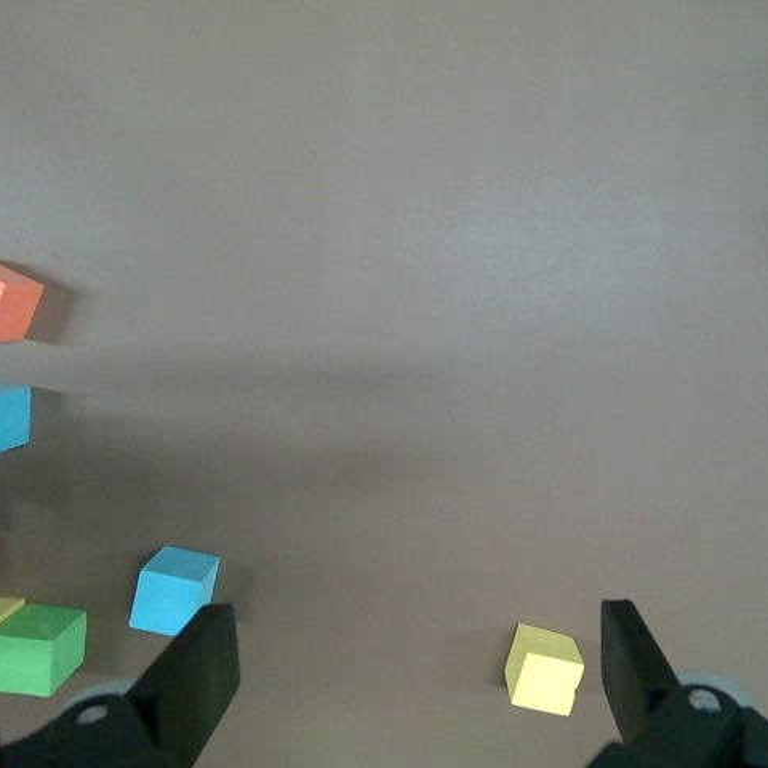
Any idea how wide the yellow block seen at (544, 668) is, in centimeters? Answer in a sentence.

The true width of the yellow block seen at (544, 668) is 7.6 cm.

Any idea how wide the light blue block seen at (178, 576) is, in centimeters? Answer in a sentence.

The true width of the light blue block seen at (178, 576) is 6.9 cm.

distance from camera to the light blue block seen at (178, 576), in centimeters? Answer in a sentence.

The distance between the lens and the light blue block seen at (178, 576) is 59.6 cm.

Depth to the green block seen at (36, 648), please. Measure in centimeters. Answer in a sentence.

From the lens, the green block seen at (36, 648) is about 59.3 cm away.

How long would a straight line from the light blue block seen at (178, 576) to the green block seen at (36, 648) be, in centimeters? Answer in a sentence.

Going straight from the light blue block seen at (178, 576) to the green block seen at (36, 648) covers 15.4 cm.

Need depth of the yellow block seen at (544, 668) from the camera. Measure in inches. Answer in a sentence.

Seen from the camera, the yellow block seen at (544, 668) lies at a depth of 24.6 in.

